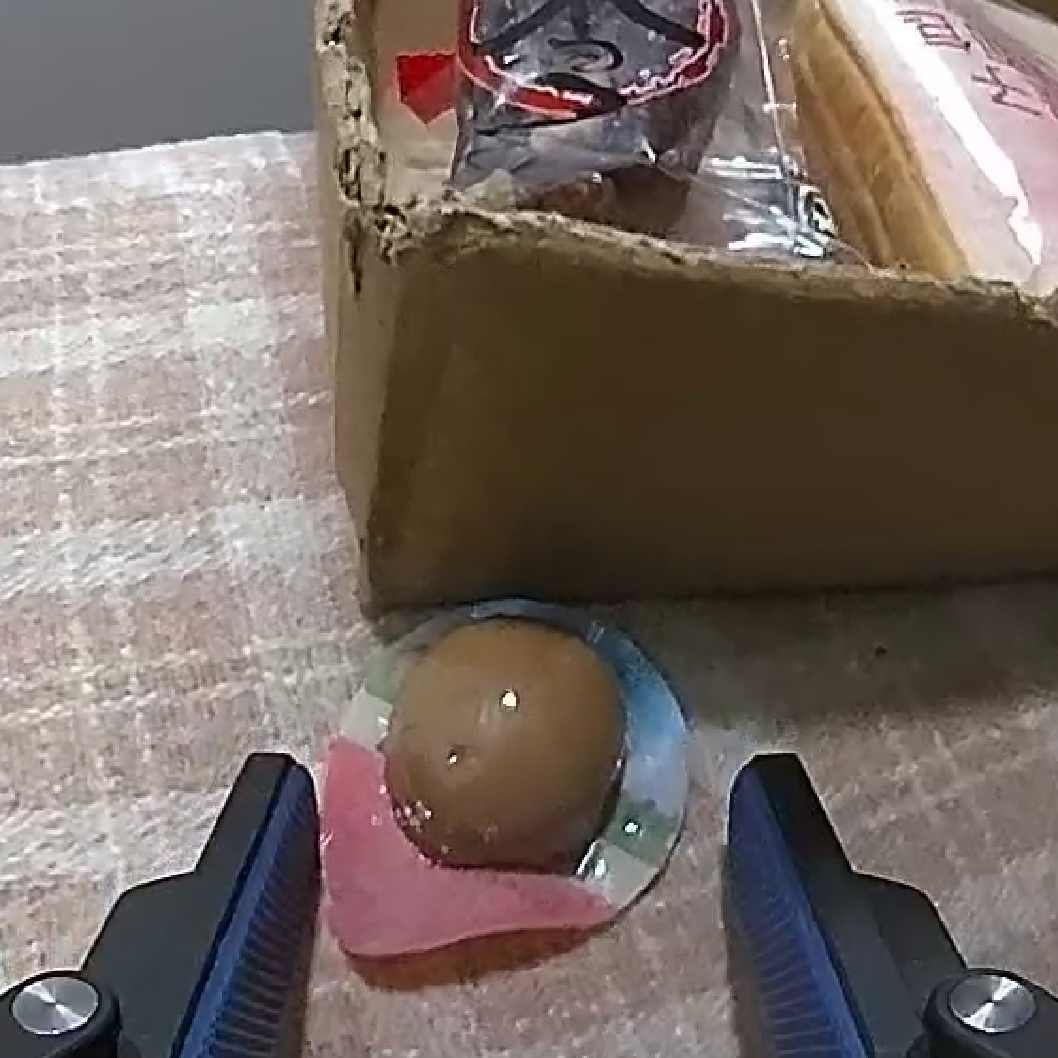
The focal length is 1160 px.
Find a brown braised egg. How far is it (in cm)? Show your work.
Pixel: (499, 759)
Edges: (499, 864), (508, 620)
Span in the image = sqrt((508 - 499)^2 + (864 - 620)^2) = 244 px
Actual span: about 2.7 cm
Distance from the camera = focal length * actual span / span in the image = 1160 * 2.7 / 244 = 12.8 cm
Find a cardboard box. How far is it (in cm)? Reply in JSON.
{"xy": [561, 411], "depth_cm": 11.1}
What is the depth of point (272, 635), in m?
0.14
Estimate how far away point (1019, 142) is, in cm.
15.2
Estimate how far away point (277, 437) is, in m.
0.16
